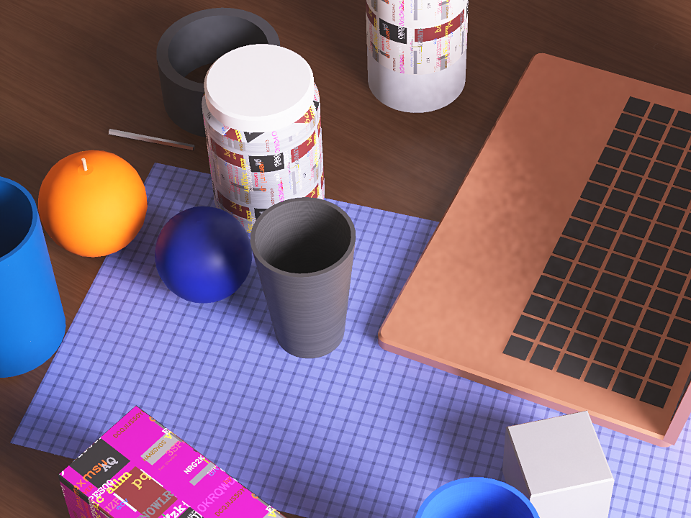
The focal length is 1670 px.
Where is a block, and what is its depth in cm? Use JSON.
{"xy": [559, 466], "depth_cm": 100.4}
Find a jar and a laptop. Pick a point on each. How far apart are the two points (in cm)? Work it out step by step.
Jar: at (262, 130), depth: about 111.3 cm
Laptop: at (567, 255), depth: about 116.0 cm
Difference in the image plane: about 22.6 cm
Depth difference = 116.0 - 111.3 = 4.7 cm
Total distance = sqrt(difference in the image plane^2 + depth difference^2) = sqrt(22.6^2 + 4.7^2) = 23.1 cm
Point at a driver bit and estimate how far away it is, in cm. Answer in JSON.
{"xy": [152, 139], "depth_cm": 125.7}
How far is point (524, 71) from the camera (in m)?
1.28
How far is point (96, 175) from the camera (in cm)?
114.5
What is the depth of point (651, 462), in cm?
106.5
